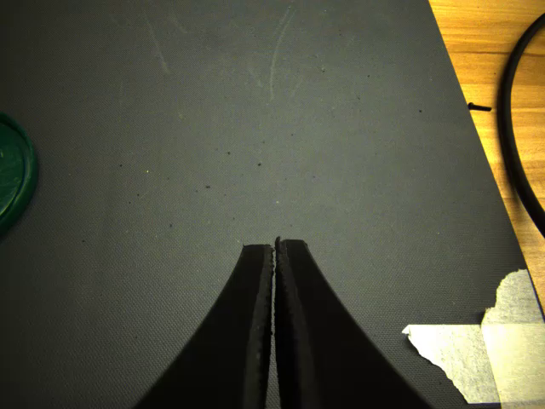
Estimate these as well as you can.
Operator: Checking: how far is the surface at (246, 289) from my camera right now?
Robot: 92 millimetres
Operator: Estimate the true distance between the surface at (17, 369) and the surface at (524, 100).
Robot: 317 millimetres
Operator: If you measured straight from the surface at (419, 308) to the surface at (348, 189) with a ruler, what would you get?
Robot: 71 millimetres
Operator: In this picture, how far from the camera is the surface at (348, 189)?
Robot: 276 millimetres
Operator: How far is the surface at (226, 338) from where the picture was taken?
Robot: 76 millimetres
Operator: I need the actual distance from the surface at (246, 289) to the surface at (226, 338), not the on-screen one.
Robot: 17 millimetres
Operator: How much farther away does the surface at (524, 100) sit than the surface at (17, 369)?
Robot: 105 millimetres
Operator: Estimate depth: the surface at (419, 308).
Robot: 247 millimetres
